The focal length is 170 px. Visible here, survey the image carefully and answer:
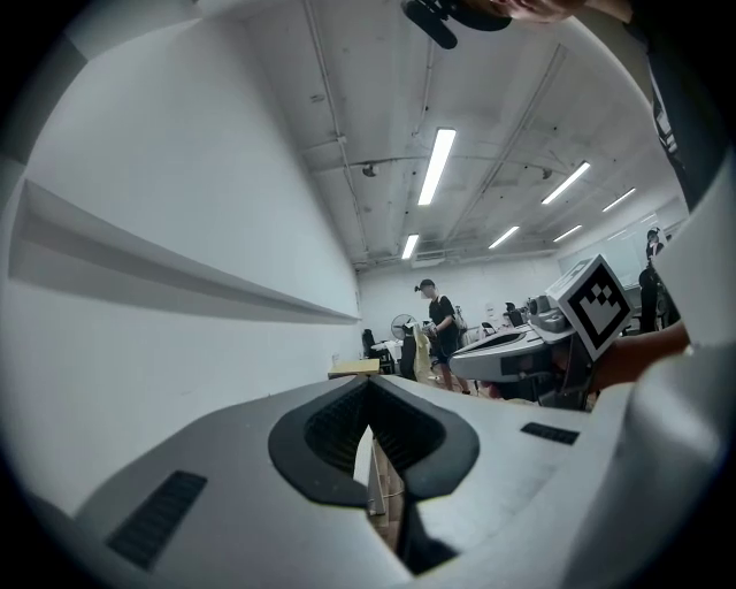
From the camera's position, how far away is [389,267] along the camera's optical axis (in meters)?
5.312

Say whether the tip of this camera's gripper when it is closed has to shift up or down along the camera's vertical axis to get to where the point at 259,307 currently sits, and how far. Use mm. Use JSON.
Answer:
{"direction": "down", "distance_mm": 41}

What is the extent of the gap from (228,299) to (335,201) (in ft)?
7.403

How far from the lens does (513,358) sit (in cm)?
12.4

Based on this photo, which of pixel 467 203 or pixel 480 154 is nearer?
pixel 480 154

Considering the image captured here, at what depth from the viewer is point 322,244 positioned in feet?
6.570

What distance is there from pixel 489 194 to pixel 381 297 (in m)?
3.809

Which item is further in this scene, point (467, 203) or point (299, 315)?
point (467, 203)

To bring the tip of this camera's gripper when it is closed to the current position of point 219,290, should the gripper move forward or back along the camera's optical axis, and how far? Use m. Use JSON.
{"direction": "forward", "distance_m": 0.552}

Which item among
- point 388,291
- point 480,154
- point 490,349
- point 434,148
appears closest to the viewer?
point 490,349

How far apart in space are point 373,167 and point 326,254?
1.166 metres

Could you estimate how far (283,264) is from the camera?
40.06 inches

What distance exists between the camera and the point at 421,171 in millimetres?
2268

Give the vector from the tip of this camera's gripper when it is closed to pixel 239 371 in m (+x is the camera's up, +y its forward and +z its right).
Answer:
(-0.332, 0.585, -0.624)

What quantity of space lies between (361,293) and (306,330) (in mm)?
3733

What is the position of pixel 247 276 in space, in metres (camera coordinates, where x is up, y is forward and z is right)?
(0.068, 0.676, -0.519)

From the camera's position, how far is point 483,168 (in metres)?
2.186

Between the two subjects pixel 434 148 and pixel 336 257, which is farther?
pixel 336 257

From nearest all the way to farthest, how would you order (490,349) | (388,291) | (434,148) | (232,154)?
1. (490,349)
2. (232,154)
3. (434,148)
4. (388,291)

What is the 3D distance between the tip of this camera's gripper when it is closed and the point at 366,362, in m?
2.370

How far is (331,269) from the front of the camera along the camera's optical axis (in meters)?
2.296

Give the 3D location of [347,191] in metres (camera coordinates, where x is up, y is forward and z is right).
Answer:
(1.460, 2.303, -0.264)

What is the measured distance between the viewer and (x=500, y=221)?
3878mm

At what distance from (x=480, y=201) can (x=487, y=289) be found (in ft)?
9.467

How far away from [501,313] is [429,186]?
15.812 ft

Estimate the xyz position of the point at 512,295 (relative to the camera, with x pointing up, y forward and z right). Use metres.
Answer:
(-0.095, 4.676, 4.755)

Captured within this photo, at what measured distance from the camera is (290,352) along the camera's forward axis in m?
1.223
